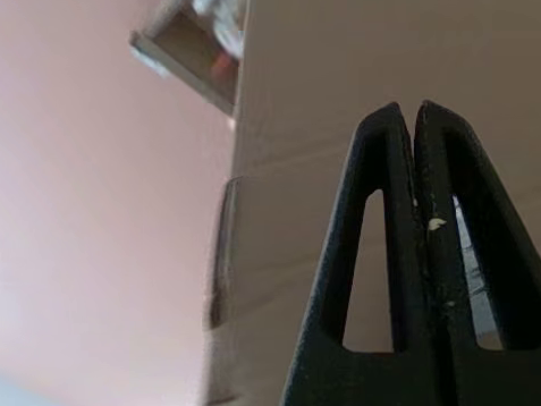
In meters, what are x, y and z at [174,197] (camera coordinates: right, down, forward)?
(-0.219, -0.014, 1.733)

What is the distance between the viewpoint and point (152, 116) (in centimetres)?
161.5

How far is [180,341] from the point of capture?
197.9 cm

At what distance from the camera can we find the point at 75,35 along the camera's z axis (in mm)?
1517

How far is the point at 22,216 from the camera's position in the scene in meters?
1.763

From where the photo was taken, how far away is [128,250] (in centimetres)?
182.0

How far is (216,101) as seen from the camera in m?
1.506

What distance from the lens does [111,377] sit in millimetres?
2035

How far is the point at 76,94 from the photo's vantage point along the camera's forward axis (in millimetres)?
1593

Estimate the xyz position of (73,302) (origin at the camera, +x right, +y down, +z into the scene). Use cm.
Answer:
(-48.3, 24.3, 189.9)

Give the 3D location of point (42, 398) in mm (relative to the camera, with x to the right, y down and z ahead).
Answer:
(-603, 520, 2074)

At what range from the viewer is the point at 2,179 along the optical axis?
1708mm
